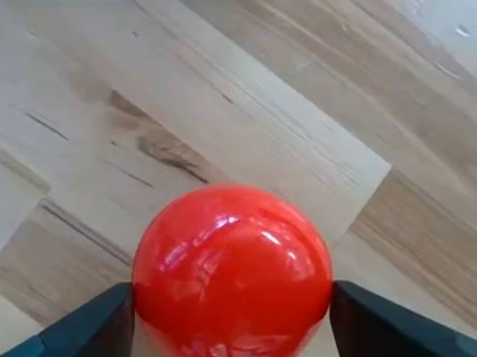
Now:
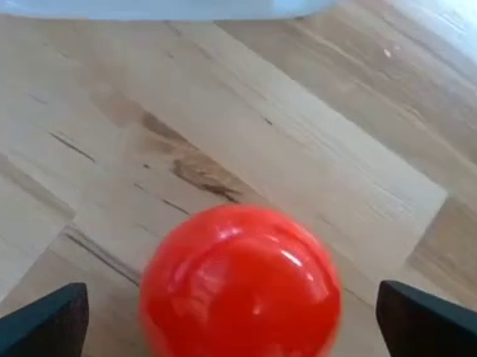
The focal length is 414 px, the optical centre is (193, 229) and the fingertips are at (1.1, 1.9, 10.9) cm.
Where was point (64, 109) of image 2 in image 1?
[36, 88]
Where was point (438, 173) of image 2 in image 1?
[383, 147]
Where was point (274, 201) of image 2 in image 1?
[230, 174]
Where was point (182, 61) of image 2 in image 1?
[146, 39]
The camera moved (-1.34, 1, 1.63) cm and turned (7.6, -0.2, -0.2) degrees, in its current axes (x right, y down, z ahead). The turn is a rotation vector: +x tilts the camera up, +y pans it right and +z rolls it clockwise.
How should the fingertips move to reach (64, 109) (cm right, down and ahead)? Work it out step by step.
Same point in image 1: (36, 88)
Lens distortion: small
Without the rotation = (36, 88) rotated by (-7.6, 0.2, 0.2) degrees = (44, 147)
Shift in y = 147 − 109 = 38 px
Pixels from centre = 147 − 229 = -82 px
Depth = (focal length × move down − pixels from centre × move ahead) ÷ shift = (414 × 1 − (-82) × 1.63) ÷ 38 = (414 − (-133.66)) ÷ 38 = 547.66 ÷ 38 = 14.4 cm
Right of the camera = (x − centre x) × depth ÷ focal length = (64 − 193) × 14.4 ÷ 414 = -4.5 cm
Down from the camera = (y − centre y) × depth ÷ focal length = (109 − 229) × 14.4 ÷ 414 = -4.2 cm
Offset = (right, down, depth) − fingertips = (-4.5, -4.2, 14.4) − (1.1, 1.9, 10.9) = (-5.6, -6.1, 3.5) cm
Between the fingers? no
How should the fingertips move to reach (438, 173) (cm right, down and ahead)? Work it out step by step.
Same point in image 1: (383, 147)
Lens distortion: small
Without the rotation = (383, 147) rotated by (-7.6, 0.2, 0.2) degrees = (382, 203)
Shift in x = 382 − 438 = -56 px
Pixels from centre = 382 − 193 = 189 px
Depth = (focal length × move right − pixels from centre × move ahead) ÷ shift = (414 × (-1.34) − 189 × 1.63) ÷ (-56) = (-554.76 − 308.07) ÷ (-56) = -862.83 ÷ (-56) = 15.4 cm
Right of the camera = (x − centre x) × depth ÷ focal length = (438 − 193) × 15.4 ÷ 414 = 9.1 cm
Down from the camera = (y − centre y) × depth ÷ focal length = (173 − 229) × 15.4 ÷ 414 = -2.1 cm
Offset = (right, down, depth) − fingertips = (9.1, -2.1, 15.4) − (1.1, 1.9, 10.9) = (8.0, -4.0, 4.5) cm
Between the fingers? no
